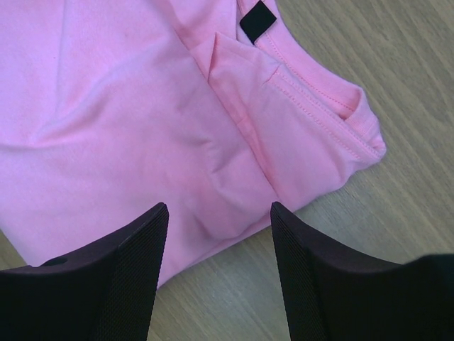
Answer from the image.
- Would the horizontal pixel coordinate of the centre be smaller than that of the pink cloth at <139, 103>?
- no
- Counting pixel columns from the left edge, does the pink cloth at <139, 103> come after the middle column?
- no
